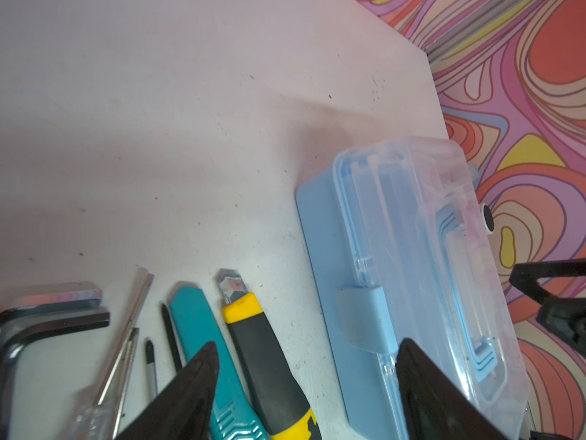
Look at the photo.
In terms of distance from the camera, does point <193, 330> exceed point <331, 298>? Write 1 for yes and 0 for no. Answer: 0
Looking at this photo, is point <70, 297> farther from the camera than point <464, 266>? Write 1 for yes and 0 for no. Answer: 0
I want to know how far point <39, 386> is from the camera. (Unit: centimetres) Answer: 14.2 cm
Give the depth of point <563, 421> relative to the camera. (Unit: centimetres) Answer: 52.5 cm
How far away does point <186, 117> sit from the point where this was shot in centimetres? Answer: 21.7 cm
Let me check the distance from point <70, 297> to point <186, 117>. (Unit: centimetres) Answer: 14.6 cm
